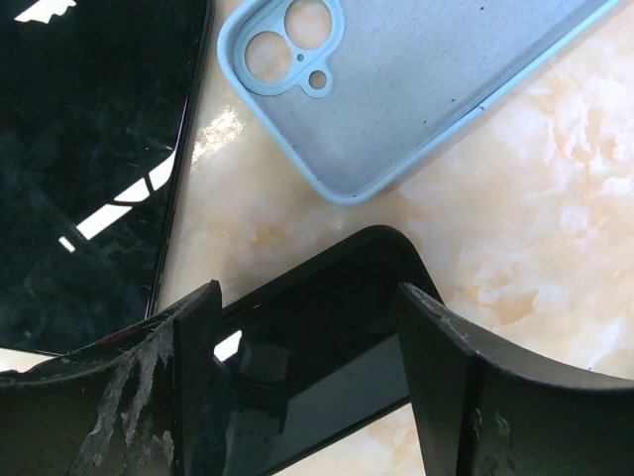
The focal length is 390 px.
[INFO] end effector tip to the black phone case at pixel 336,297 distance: 0.6in.
